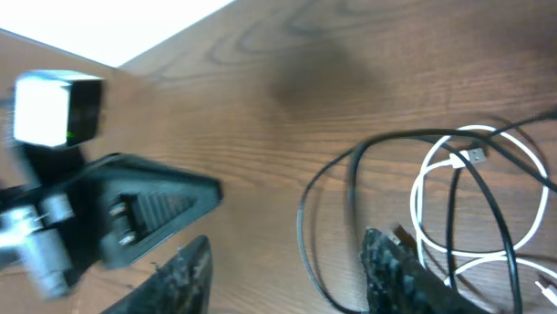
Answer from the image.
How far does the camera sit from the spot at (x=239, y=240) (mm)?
456 millimeters

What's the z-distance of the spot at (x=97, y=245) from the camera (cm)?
18.7 centimeters

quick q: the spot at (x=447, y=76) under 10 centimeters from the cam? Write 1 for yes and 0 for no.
0

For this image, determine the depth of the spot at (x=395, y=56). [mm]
337 millimeters

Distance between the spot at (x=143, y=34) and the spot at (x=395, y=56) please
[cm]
62.3 centimeters

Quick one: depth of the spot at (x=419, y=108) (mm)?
311 millimeters

